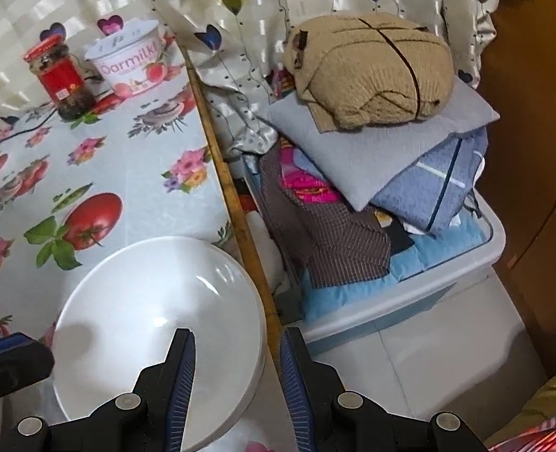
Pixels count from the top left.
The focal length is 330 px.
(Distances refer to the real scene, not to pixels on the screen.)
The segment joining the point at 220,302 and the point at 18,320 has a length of 8 in.
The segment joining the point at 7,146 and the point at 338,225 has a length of 24 in.
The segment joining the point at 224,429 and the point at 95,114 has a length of 18 in.
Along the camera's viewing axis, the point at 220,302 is 6 in out.
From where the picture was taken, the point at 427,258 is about 21 in away.
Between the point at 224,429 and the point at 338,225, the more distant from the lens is the point at 338,225.
